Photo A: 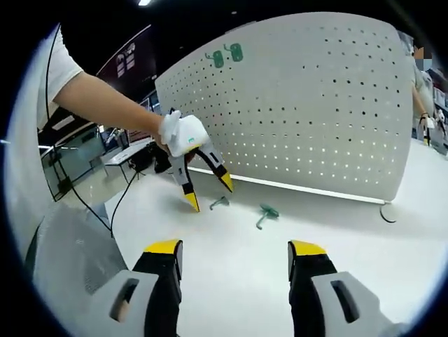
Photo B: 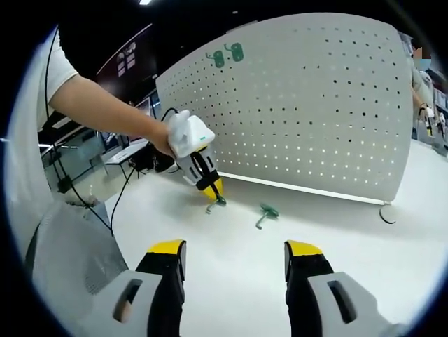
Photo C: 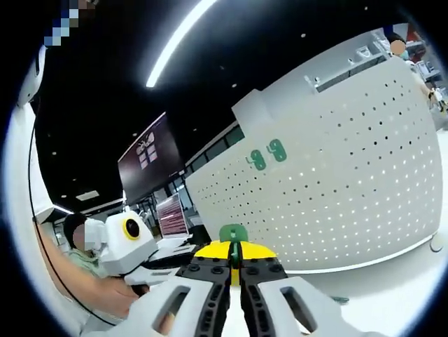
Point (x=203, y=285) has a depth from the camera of 5 centimetres.
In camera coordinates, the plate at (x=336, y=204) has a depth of 22 centimetres.
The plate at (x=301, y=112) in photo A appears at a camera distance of 23 centimetres.
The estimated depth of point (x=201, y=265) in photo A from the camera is 19 centimetres.
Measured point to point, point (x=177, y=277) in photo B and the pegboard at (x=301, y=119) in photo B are 28 centimetres apart.
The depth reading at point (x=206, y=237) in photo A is 25 centimetres.
